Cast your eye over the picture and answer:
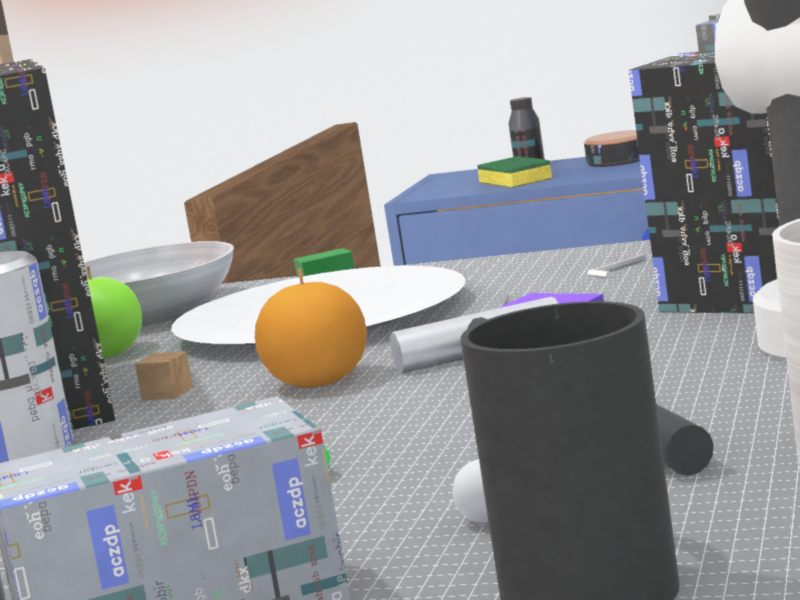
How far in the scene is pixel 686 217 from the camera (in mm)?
1108

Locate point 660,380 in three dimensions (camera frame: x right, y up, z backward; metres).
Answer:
(0.150, -0.046, -0.982)

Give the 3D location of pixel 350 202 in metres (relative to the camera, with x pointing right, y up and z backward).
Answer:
(-0.105, 0.207, -3.632)

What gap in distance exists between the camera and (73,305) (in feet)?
3.497

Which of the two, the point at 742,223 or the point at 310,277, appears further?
the point at 310,277

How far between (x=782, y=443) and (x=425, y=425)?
0.215 meters

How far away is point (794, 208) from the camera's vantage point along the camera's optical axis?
967 mm

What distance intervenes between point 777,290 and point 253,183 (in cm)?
215.8

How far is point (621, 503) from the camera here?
2.142 ft

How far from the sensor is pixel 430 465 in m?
0.894

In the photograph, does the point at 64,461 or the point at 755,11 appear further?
the point at 755,11

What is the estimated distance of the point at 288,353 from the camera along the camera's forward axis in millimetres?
1058

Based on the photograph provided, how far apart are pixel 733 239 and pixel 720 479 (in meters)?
0.319

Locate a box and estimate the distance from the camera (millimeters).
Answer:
(49, 235), 1055 millimeters

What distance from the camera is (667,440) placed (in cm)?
80.9

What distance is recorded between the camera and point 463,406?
993 mm

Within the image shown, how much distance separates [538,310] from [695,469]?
0.157 metres
